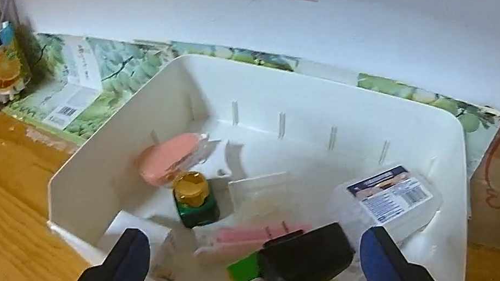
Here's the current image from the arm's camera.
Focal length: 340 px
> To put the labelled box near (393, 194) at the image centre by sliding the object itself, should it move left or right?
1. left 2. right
1
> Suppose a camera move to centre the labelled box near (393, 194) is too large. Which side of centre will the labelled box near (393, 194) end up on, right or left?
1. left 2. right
1
